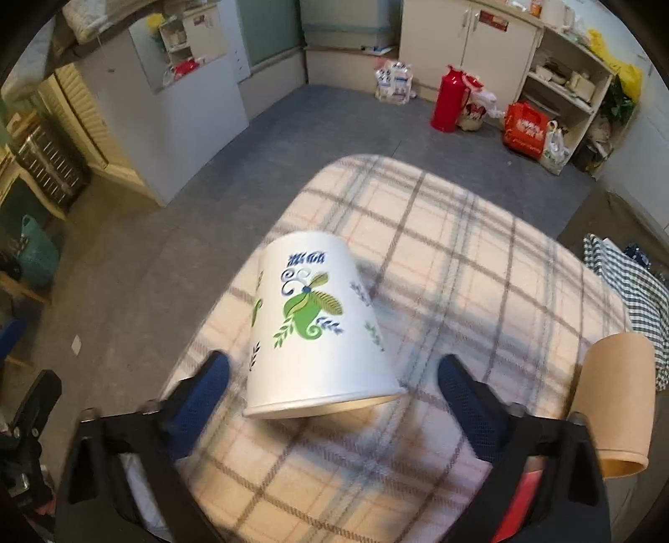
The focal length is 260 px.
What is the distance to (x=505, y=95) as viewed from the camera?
893 mm

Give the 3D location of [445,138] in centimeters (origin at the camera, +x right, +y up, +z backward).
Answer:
(54.5, 70.1, -104.7)

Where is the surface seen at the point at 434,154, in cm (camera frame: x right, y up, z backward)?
(44.2, 56.1, -98.5)

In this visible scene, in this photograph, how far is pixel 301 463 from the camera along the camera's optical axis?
0.119 metres

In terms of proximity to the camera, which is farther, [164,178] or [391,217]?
[164,178]

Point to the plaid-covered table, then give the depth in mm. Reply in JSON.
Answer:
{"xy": [460, 259], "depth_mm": 169}

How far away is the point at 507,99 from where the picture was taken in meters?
0.904

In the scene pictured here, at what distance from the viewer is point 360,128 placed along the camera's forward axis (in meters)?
1.071

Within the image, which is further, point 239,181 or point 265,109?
point 265,109

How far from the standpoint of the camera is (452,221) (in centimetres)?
18.3

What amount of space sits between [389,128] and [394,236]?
1.159 m

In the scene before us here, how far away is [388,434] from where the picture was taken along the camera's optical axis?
0.125m

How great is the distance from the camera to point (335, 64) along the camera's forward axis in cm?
115.2

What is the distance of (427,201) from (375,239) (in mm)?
60

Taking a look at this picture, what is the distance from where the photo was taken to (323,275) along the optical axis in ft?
0.346

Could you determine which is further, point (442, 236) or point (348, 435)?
point (442, 236)

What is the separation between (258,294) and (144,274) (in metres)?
0.940

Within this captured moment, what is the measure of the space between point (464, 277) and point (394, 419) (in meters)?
0.105

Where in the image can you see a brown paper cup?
(615,401)

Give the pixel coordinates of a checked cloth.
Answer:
(631,293)

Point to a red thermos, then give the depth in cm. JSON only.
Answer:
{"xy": [448, 98], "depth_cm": 89.2}
